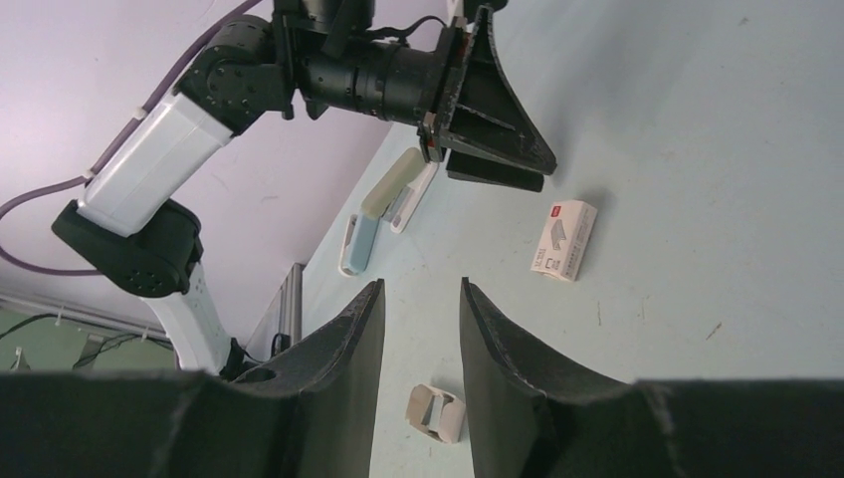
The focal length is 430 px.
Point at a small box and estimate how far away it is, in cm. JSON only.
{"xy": [566, 231], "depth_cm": 29.5}
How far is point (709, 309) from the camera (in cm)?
21.7
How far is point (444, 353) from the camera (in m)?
0.385
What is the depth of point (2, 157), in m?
0.717
